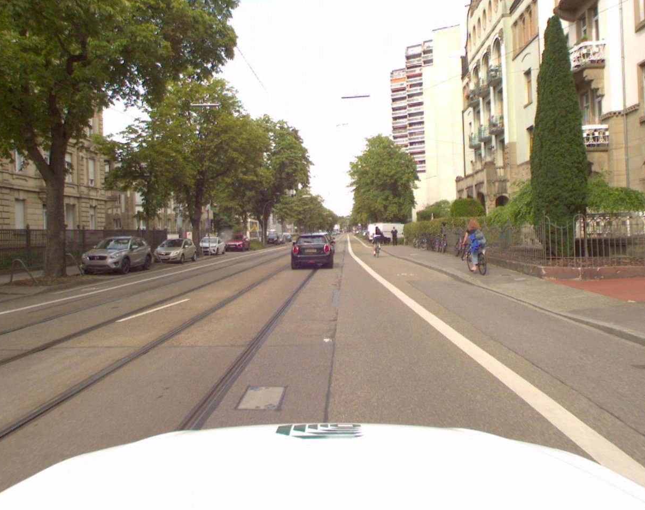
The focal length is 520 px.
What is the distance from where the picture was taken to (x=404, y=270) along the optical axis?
749 inches

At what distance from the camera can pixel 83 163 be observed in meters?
39.9

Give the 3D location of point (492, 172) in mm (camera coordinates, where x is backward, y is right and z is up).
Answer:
(-34113, 11183, 5409)

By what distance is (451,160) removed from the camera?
62.5 meters

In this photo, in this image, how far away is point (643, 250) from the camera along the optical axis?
1713cm

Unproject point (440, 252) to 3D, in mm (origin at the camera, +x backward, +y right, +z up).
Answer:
(-28353, 6352, 169)

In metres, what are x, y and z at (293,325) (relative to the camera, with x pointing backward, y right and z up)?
(-8.41, -0.48, -1.11)

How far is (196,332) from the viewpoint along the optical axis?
26.3 ft

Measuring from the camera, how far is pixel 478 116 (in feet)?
139

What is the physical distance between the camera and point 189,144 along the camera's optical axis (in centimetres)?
3347

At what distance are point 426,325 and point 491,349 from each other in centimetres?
186

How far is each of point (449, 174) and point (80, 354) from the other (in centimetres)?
5996

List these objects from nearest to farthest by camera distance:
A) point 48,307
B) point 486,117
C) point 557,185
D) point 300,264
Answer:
point 48,307 < point 557,185 < point 300,264 < point 486,117

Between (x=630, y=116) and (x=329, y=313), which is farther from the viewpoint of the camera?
(x=630, y=116)

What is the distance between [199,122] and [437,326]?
29341mm

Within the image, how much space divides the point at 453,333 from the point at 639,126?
56.5ft

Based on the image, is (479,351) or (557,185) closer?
(479,351)

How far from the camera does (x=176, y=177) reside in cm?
3428

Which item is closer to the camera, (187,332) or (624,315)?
(187,332)

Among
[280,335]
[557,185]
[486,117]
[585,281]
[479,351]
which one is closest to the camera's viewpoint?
[479,351]

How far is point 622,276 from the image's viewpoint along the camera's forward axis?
13.3 m

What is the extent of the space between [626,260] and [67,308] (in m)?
14.7

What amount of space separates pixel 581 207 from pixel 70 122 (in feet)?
58.8
